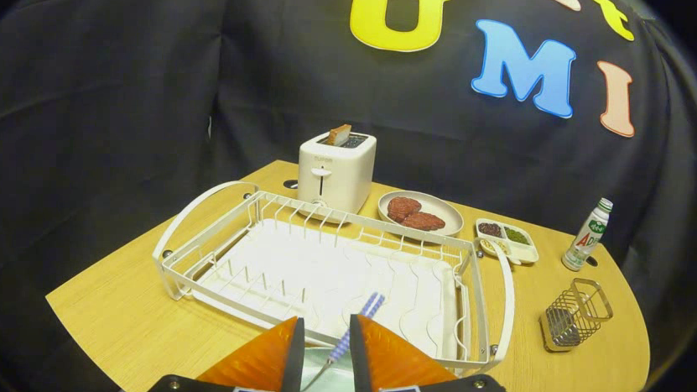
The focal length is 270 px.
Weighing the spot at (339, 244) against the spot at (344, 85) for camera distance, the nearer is the spot at (339, 244).
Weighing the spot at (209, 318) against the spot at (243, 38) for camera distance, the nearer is the spot at (209, 318).
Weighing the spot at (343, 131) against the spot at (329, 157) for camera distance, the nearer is the spot at (329, 157).
